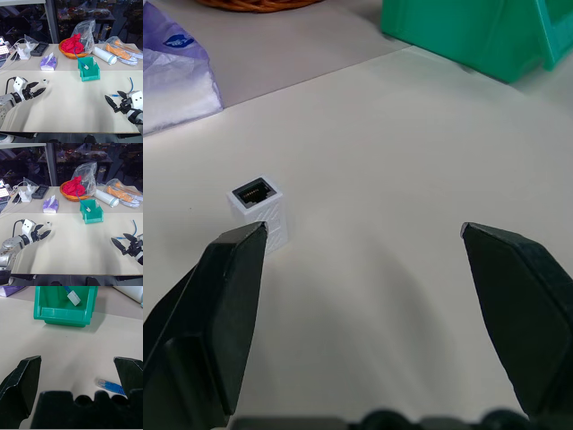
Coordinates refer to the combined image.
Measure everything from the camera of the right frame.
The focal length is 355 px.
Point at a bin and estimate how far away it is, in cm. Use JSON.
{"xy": [481, 36], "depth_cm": 27.2}
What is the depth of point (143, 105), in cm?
21.0
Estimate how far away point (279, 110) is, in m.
0.243
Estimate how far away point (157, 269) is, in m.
0.152
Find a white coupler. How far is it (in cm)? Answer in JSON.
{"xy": [261, 208], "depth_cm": 14.8}
